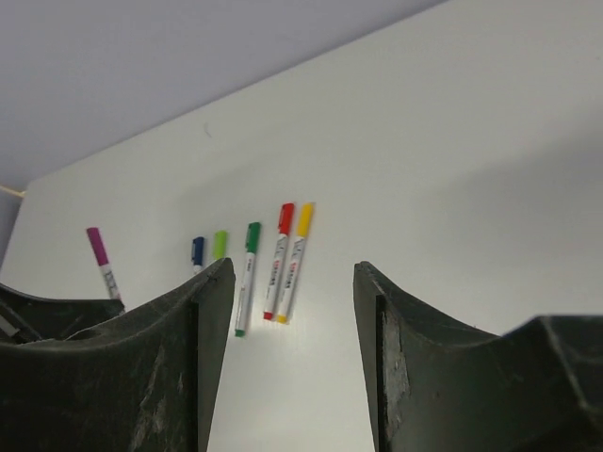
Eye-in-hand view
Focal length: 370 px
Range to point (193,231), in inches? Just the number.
20.4
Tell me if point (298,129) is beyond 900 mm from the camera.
No
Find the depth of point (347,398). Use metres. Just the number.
0.351
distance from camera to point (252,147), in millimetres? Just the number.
532
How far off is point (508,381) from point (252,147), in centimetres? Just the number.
51.7
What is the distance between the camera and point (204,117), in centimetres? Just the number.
60.5
